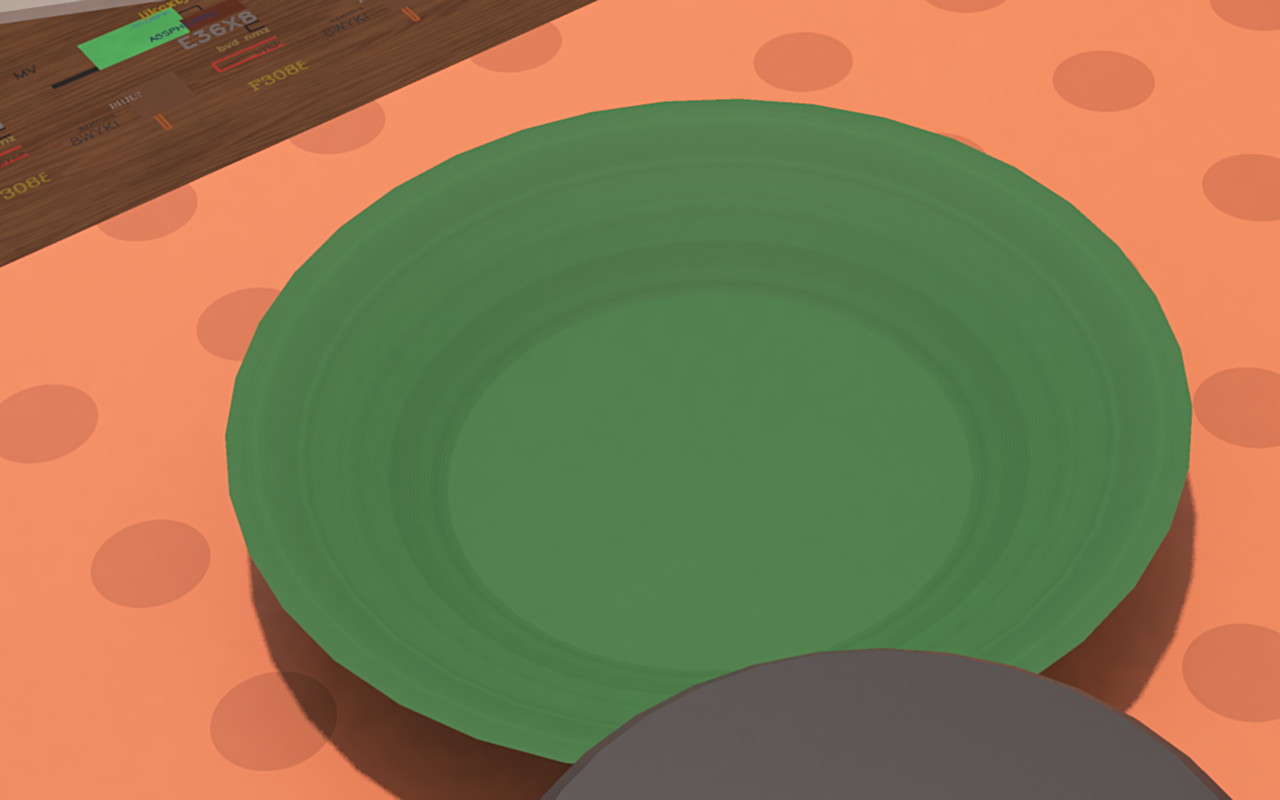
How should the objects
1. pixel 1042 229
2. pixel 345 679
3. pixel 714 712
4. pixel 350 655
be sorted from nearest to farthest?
pixel 714 712 < pixel 350 655 < pixel 345 679 < pixel 1042 229

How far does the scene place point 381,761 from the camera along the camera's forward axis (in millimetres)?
392

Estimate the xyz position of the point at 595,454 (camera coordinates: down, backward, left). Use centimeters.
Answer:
(0.9, -43.0, 0.7)

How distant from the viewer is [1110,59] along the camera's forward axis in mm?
506

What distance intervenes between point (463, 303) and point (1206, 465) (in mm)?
127

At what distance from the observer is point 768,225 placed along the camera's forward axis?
0.460 m

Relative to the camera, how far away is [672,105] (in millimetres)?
468

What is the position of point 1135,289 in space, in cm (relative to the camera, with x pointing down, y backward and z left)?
(-1.8, -42.7, -8.0)

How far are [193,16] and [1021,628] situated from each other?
1.824 metres

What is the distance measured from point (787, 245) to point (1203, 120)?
0.294 feet

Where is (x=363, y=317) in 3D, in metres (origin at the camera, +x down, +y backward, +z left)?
(-0.014, -0.440, 0.046)

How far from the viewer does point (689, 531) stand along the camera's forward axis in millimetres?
417

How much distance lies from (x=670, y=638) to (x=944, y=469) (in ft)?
0.183

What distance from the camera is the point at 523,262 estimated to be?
45.6 cm

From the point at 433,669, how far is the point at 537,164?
0.114 m

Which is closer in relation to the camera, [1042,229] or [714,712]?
[714,712]

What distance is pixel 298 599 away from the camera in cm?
38.7

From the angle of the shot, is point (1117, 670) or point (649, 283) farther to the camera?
point (649, 283)

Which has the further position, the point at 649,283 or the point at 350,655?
the point at 649,283

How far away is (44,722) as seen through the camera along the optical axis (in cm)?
40.1

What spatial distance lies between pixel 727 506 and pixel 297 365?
2.90 inches

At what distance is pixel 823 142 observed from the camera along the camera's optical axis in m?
0.462

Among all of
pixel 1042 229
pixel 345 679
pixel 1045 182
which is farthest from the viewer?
pixel 1045 182
